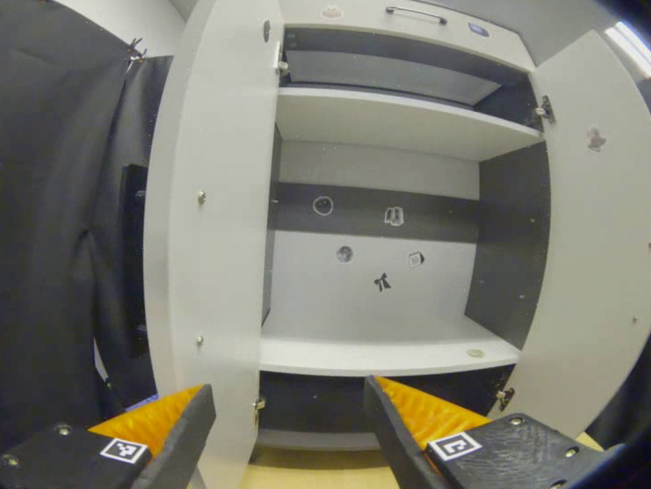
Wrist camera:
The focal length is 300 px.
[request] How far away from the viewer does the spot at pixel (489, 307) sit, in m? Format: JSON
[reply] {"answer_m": 0.591}
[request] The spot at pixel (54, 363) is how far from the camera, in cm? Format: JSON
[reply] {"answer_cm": 52.1}
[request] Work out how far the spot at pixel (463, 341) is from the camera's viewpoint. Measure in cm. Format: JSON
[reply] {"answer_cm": 52.5}
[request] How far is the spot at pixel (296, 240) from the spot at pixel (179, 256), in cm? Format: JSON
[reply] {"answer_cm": 52.0}
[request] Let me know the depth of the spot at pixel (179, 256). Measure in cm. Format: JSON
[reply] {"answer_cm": 13.3}
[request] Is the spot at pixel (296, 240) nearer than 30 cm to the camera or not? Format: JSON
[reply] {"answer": false}
